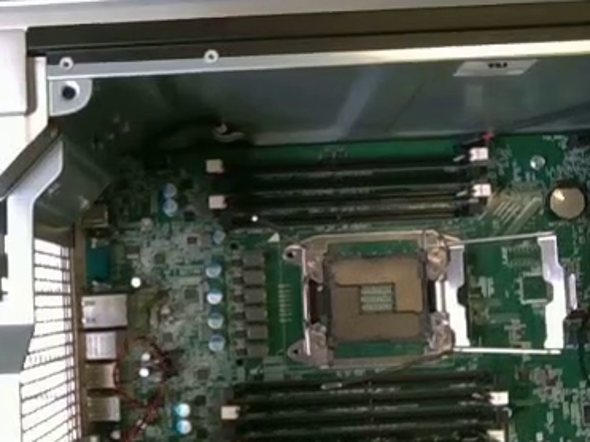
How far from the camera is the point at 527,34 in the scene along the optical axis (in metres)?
0.227

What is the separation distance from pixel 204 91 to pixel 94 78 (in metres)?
0.048

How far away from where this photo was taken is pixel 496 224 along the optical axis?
373 millimetres

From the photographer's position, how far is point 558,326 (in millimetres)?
319

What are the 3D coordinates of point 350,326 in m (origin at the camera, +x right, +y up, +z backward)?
(0.032, -0.061, -0.359)

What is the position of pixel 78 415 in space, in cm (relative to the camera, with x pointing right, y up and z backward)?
(-11.1, -10.0, -30.7)

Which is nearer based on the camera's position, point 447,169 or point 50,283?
point 50,283

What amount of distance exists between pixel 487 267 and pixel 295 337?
11.9 centimetres

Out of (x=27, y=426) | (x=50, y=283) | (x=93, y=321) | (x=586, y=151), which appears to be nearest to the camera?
(x=27, y=426)

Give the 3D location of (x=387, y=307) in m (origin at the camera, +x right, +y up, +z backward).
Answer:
(0.053, -0.050, -0.362)

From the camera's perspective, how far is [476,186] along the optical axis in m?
0.359

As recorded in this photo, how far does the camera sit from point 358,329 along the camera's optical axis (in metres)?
0.359

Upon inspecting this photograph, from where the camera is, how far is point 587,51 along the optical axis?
230 mm

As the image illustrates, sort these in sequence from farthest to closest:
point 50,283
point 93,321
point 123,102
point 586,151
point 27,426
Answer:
1. point 586,151
2. point 93,321
3. point 50,283
4. point 123,102
5. point 27,426

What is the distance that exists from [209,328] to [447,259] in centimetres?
14.2

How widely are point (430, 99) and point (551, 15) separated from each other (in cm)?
8.2

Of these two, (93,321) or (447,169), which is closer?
(93,321)

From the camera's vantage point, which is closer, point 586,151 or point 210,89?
point 210,89

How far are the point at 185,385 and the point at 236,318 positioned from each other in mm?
48

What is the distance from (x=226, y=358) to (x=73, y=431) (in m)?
0.093

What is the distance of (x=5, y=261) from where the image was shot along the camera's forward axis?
221mm

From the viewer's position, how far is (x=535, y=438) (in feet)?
1.184

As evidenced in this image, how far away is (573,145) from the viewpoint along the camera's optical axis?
1.254 feet
